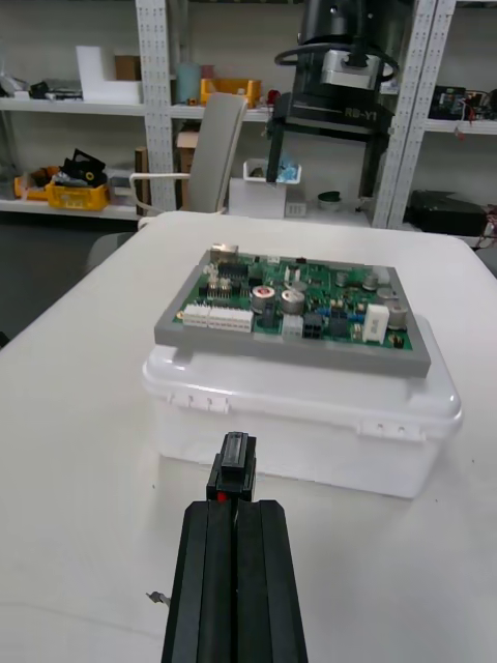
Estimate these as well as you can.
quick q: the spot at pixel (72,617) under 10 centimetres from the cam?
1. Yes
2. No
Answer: 2.
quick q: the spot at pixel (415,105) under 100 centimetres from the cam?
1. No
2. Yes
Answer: 1.
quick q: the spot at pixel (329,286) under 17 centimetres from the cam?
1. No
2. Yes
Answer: 1.
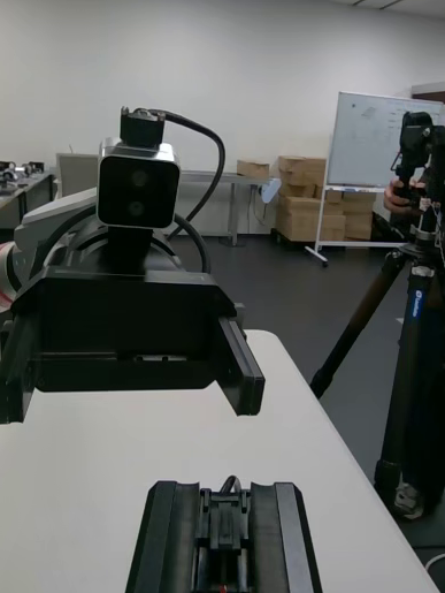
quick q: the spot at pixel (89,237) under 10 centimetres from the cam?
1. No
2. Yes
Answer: 1.
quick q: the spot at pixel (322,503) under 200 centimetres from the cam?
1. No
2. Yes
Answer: 2.
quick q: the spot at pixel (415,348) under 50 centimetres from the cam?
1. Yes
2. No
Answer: 2.
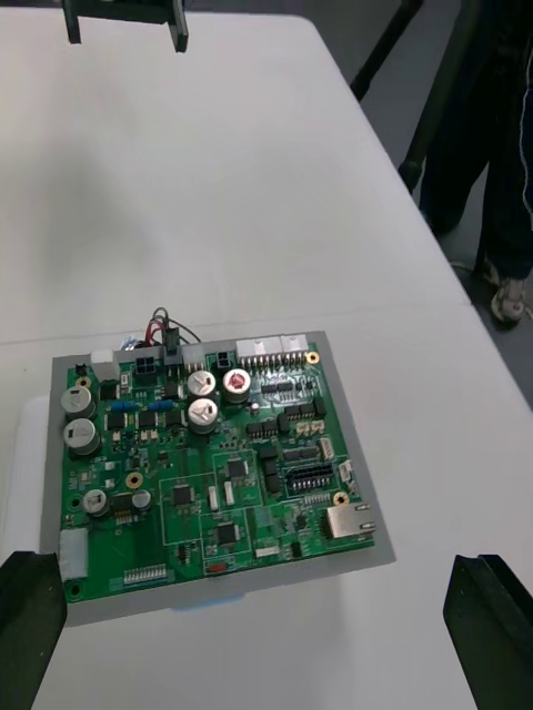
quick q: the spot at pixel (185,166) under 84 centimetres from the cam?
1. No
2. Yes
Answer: 2.
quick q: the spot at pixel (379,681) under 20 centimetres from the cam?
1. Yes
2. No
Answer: 2.
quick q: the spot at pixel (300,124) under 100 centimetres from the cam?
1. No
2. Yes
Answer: 2.
